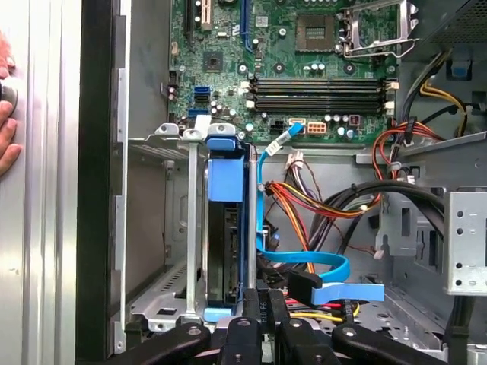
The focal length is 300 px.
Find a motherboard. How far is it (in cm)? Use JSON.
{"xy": [261, 65], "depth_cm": 32.7}
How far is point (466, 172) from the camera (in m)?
0.209
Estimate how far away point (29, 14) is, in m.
0.357
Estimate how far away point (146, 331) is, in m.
0.184
